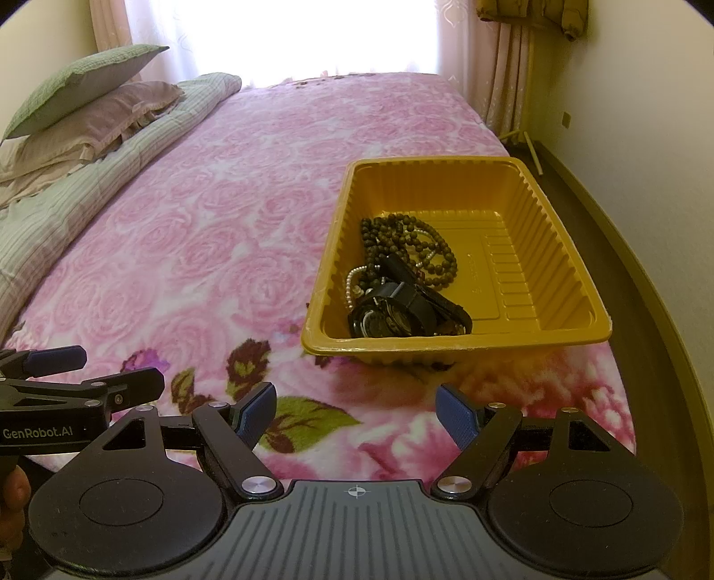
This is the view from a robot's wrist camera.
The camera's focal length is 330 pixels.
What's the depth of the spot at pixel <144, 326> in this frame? Measured from the camera, the spot at pixel <144, 326> is 31.7 centimeters away.
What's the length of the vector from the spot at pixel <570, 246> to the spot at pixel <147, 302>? The Euclidean distance from the spot at pixel <570, 246> to the spot at pixel <147, 302> measures 44.8 centimeters.
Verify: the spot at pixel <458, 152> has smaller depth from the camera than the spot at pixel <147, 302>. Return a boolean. False
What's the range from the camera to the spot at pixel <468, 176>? The estimated depth of the spot at pixel <468, 176> from the camera is 35.9 centimeters.
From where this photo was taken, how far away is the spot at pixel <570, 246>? The camera sees the spot at pixel <570, 246> at a depth of 23.6 centimeters.
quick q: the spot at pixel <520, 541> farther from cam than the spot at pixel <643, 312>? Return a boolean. False
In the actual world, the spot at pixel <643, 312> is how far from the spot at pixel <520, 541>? The straight-line distance between the spot at pixel <643, 312> and the spot at pixel <520, 541> is 148.9 centimeters.
